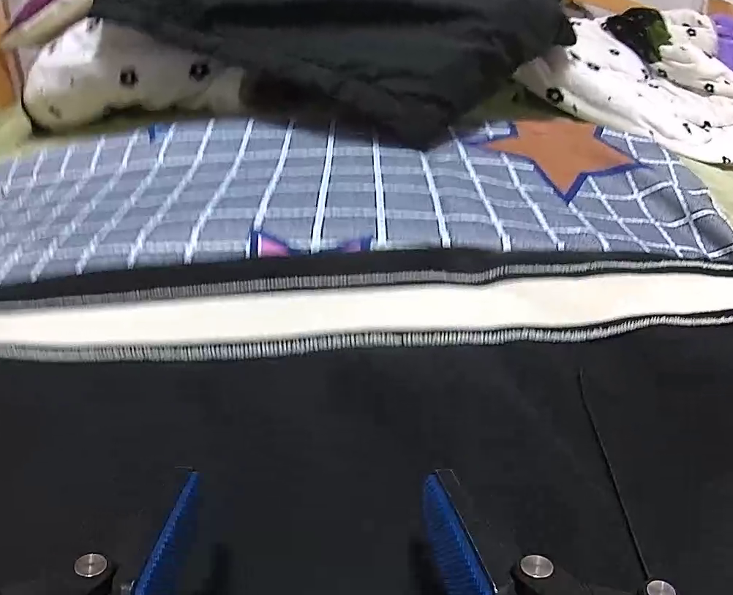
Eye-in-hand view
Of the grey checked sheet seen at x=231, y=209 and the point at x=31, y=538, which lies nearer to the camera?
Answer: The nearer one is the point at x=31, y=538.
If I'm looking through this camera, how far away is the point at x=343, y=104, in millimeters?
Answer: Close to 396 mm.
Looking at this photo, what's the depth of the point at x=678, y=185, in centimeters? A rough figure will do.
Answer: Maybe 36 cm.
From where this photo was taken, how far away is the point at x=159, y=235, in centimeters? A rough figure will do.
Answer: It's 30 cm away.
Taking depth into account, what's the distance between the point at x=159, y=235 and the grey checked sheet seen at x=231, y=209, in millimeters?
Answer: I'd say 56 mm.
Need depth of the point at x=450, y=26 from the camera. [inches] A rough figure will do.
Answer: 16 in from the camera.
